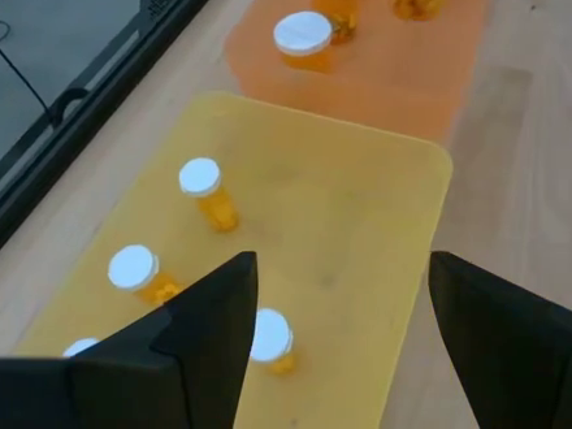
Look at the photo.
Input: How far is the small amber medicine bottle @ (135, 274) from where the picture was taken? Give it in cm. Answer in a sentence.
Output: From where the picture was taken, the small amber medicine bottle @ (135, 274) is about 23.6 cm away.
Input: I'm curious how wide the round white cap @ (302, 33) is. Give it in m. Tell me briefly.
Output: The round white cap @ (302, 33) is approximately 0.043 m in width.
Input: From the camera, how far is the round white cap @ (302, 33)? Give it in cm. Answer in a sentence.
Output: The distance between the lens and the round white cap @ (302, 33) is 32.3 cm.
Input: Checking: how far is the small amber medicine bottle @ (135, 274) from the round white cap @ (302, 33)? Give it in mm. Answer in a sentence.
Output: The small amber medicine bottle @ (135, 274) and the round white cap @ (302, 33) are 212 mm apart.
